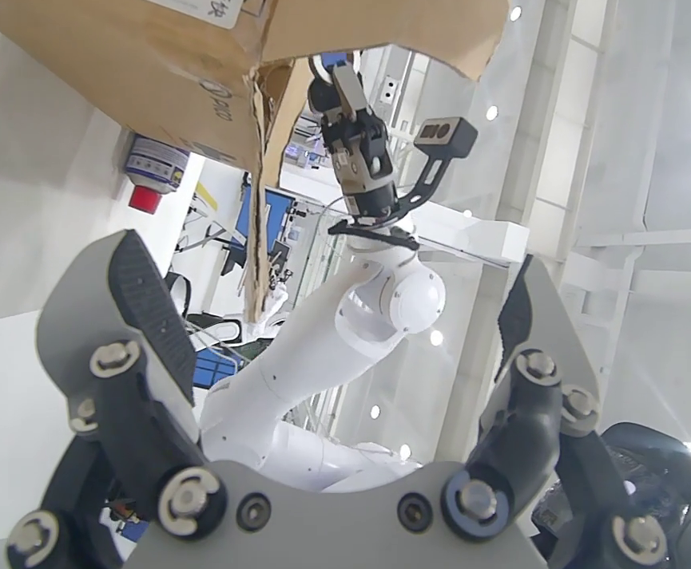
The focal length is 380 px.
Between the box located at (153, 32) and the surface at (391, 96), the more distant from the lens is the surface at (391, 96).
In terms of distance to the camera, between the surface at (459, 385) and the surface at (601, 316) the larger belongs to the surface at (459, 385).
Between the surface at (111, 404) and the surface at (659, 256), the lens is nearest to the surface at (111, 404).
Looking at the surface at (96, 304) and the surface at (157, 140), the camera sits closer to the surface at (96, 304).
